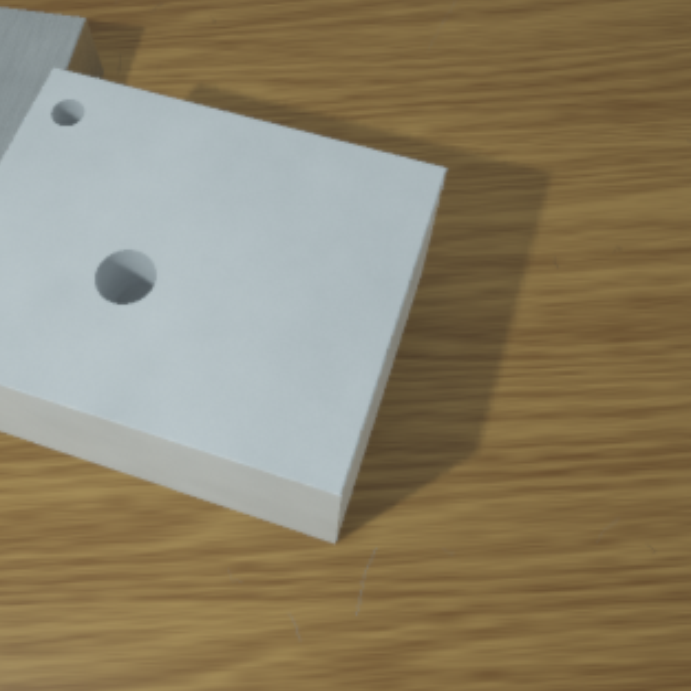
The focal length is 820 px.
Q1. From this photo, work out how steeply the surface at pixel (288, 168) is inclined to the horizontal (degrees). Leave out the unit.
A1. 0

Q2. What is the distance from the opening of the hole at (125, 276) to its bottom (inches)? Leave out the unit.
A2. 0.9

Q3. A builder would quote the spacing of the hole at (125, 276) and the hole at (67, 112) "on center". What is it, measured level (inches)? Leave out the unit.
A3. 2.5

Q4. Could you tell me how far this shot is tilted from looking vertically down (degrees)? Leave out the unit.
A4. 24

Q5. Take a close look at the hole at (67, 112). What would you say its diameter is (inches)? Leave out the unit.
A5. 0.4

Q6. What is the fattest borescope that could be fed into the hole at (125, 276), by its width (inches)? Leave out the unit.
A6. 0.7

